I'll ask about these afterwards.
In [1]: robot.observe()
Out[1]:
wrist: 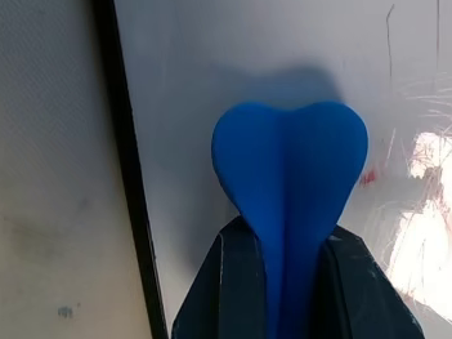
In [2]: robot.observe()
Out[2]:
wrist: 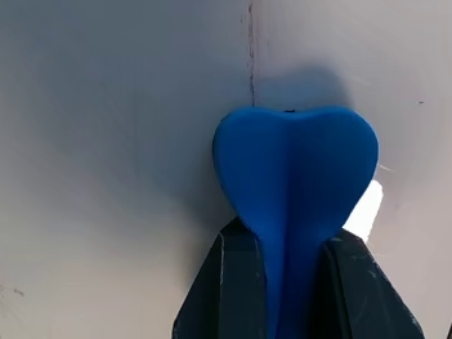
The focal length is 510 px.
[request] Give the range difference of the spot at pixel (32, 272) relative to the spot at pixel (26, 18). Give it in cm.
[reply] The gap is 2.5 cm.
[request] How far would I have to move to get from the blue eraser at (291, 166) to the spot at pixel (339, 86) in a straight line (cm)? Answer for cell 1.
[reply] About 2.4 cm, straight-line.
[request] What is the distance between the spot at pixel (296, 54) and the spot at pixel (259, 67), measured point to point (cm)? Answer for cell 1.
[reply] Around 0.9 cm.
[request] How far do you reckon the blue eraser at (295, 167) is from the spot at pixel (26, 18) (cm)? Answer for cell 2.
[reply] It's about 6.4 cm.
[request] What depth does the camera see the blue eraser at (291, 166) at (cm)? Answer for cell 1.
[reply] Roughly 10.3 cm from the viewpoint.
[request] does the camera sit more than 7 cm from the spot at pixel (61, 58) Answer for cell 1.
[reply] Yes.
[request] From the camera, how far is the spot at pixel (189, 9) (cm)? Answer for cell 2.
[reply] 11.4 cm.
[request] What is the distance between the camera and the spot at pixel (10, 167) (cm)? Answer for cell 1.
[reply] It's about 11.1 cm away.
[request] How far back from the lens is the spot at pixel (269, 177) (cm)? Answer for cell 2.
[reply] Maybe 10.7 cm.
